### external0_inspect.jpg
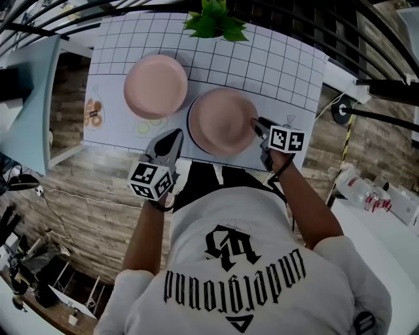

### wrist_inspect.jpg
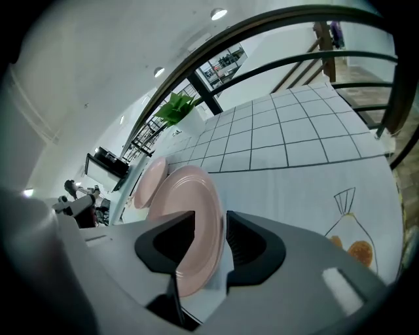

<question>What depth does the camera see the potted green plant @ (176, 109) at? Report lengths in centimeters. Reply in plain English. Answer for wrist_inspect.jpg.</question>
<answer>Relative to the camera, the potted green plant @ (176, 109) sits at a depth of 30.1 centimetres.</answer>
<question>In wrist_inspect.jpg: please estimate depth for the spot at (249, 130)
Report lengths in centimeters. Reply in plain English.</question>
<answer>Looking through the camera, the spot at (249, 130) is about 23.5 centimetres away.</answer>
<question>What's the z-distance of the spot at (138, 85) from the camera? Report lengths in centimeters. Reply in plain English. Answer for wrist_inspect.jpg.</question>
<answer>The range from the camera to the spot at (138, 85) is 305.9 centimetres.</answer>
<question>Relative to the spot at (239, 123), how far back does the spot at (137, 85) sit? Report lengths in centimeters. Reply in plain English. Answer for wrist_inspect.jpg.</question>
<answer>The front-to-back separation from the spot at (239, 123) back to the spot at (137, 85) is 272.8 centimetres.</answer>
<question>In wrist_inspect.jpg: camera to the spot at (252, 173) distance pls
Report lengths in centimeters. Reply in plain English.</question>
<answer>In camera coordinates, the spot at (252, 173) has a depth of 17.2 centimetres.</answer>
